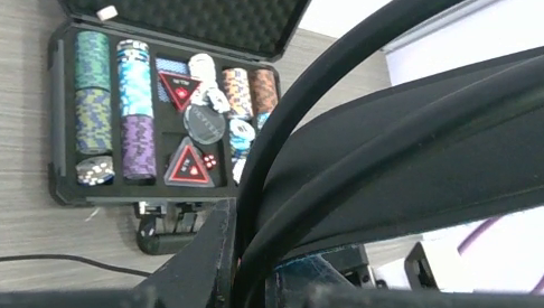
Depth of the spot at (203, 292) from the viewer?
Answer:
76 millimetres
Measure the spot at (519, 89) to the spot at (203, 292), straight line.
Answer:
56 millimetres
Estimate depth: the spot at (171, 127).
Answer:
599 millimetres
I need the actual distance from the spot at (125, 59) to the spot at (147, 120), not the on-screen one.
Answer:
78 millimetres
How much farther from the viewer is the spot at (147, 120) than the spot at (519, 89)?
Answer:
488 millimetres
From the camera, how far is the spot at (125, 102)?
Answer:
554 millimetres
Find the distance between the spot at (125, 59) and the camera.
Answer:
566 millimetres
